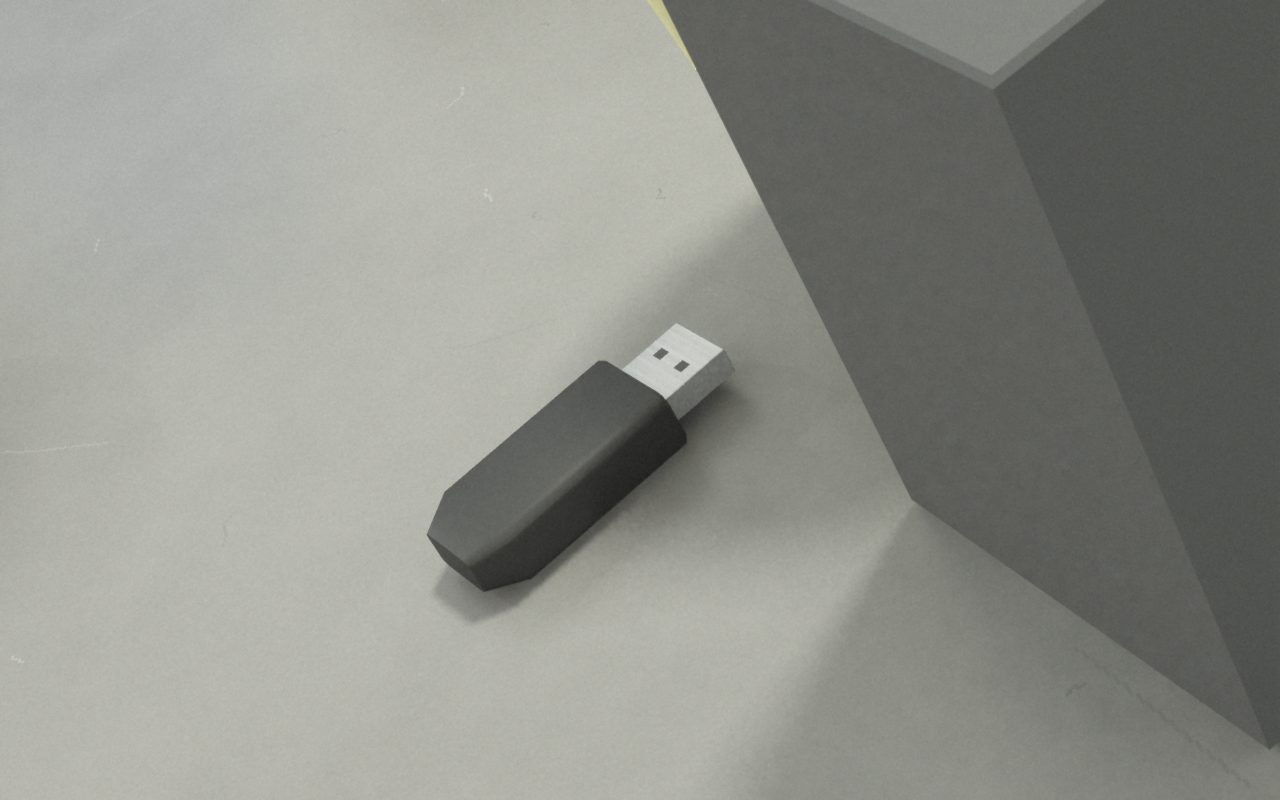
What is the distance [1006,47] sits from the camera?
253 millimetres

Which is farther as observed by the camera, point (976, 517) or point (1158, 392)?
point (976, 517)

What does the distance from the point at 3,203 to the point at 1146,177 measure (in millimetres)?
311

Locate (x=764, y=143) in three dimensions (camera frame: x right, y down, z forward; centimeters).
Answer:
(1.4, -2.9, 31.5)

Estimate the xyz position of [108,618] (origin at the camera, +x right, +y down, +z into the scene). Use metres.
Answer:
(-0.080, 0.033, 0.416)

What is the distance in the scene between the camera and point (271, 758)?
377 millimetres

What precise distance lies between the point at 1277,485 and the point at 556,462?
120 millimetres

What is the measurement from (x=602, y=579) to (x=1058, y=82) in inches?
5.52

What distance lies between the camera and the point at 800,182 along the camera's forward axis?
31.3 centimetres

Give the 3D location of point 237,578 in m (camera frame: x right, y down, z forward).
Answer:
(-0.060, 0.026, 0.410)

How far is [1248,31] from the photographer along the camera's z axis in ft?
0.866

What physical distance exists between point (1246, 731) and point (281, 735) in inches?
5.38

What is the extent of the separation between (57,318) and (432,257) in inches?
3.05

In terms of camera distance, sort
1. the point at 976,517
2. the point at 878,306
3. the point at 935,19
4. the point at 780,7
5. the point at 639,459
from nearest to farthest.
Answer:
the point at 935,19 → the point at 780,7 → the point at 878,306 → the point at 976,517 → the point at 639,459

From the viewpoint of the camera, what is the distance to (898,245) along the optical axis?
30.0cm

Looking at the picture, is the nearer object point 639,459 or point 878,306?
point 878,306

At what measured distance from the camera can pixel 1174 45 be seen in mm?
260

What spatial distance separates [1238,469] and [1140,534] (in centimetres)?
1.4

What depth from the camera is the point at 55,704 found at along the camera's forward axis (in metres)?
0.406

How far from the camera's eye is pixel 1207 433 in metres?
0.283

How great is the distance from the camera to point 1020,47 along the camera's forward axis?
9.91 inches

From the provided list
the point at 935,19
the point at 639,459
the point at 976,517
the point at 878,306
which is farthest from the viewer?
the point at 639,459
